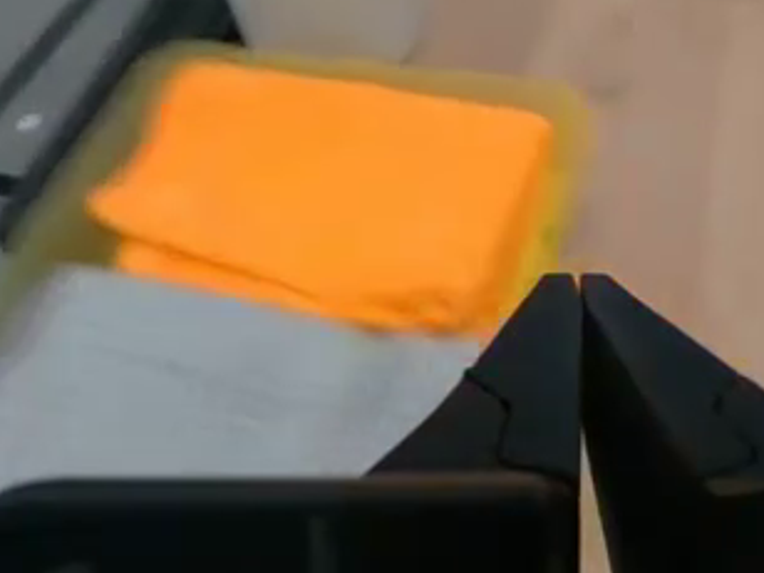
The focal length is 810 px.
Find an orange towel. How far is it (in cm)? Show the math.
Position in the image: (331, 197)
Endpoints: (129, 163), (527, 232)
Apparent span = √((527 − 129)² + (232 − 163)²) = 404 px
Real span ≈ 15.3 cm
Distance from the camera = focal length × real span ÷ apparent span = 810 × 15.3 ÷ 404 = 30.7 cm
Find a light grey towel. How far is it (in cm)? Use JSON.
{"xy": [155, 380], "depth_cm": 25.0}
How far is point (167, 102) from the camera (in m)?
0.32
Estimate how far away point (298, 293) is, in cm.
27.2
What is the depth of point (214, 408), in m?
0.25
